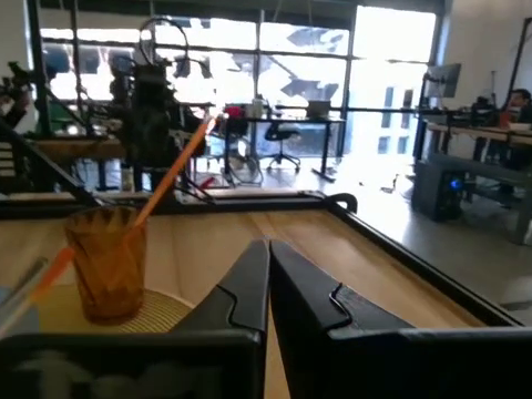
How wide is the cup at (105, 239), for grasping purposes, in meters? About 0.068 meters, judging by the image.
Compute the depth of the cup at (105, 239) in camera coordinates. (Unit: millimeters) Somewhere near 350 millimeters.
